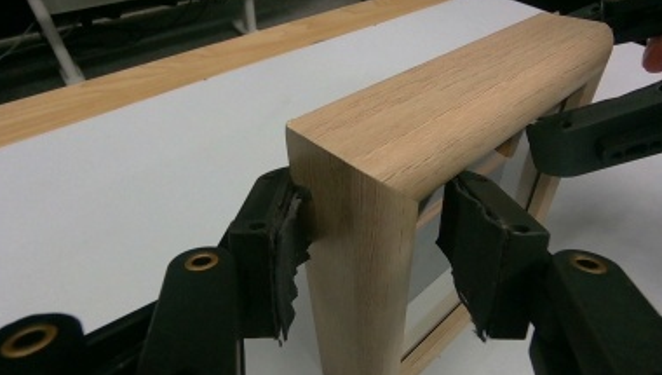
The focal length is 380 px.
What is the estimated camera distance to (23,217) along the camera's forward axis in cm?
21.6

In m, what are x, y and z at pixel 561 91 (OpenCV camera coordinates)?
(0.074, -0.031, 0.119)

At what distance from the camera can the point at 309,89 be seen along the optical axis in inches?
12.57

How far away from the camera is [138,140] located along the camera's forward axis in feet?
0.873

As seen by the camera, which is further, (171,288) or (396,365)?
(396,365)

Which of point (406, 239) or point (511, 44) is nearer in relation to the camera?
point (406, 239)

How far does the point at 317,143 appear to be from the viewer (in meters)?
0.081

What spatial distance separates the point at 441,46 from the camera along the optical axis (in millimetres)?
385

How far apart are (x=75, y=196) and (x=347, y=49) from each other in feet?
0.867

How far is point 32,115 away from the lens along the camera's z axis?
315 millimetres

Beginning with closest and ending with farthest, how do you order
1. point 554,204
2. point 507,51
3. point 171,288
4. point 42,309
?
point 171,288
point 507,51
point 42,309
point 554,204

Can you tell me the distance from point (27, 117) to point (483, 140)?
0.366 meters

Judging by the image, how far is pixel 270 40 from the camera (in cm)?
42.3

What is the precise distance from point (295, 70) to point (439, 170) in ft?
0.934

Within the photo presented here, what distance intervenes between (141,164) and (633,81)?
42.7cm

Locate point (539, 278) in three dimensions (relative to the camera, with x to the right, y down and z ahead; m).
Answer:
(0.035, 0.015, 0.063)

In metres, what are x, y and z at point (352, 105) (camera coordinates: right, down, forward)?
(0.005, -0.020, 0.092)

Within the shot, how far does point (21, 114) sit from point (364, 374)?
1.162 ft

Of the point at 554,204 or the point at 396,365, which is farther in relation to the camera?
the point at 554,204

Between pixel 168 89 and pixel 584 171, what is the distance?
0.335 m

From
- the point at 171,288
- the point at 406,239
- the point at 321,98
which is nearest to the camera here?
the point at 171,288

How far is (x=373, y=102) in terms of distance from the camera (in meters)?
0.092

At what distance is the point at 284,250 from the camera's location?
7.9cm
